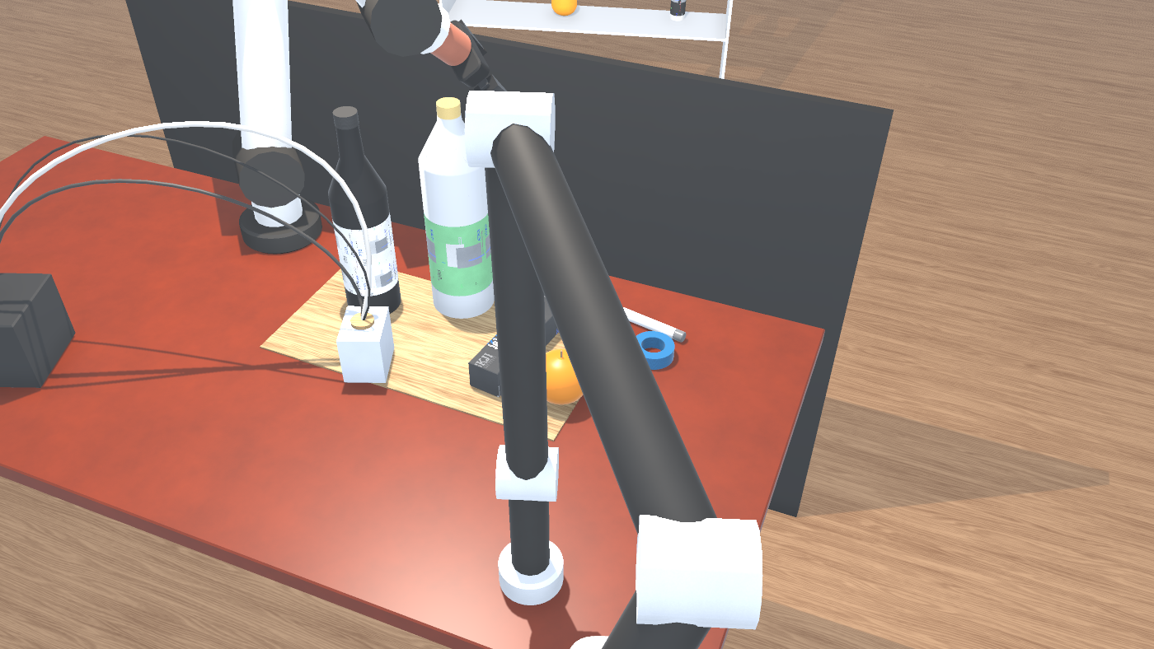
farther from camera: the marker at (654,325) or pixel (912,313)? -> For the marker at (654,325) versus pixel (912,313), the deeper object is pixel (912,313).
farther from camera: pixel (555,593) or pixel (336,235)? -> For pixel (555,593) versus pixel (336,235), the deeper object is pixel (336,235).
farther from camera: the bottle at (455,219) or pixel (3,489)? -> For the bottle at (455,219) versus pixel (3,489), the deeper object is pixel (3,489).
From the camera, how far is pixel (18,378), in m? -> The depth of pixel (18,378) is 1.25 m.
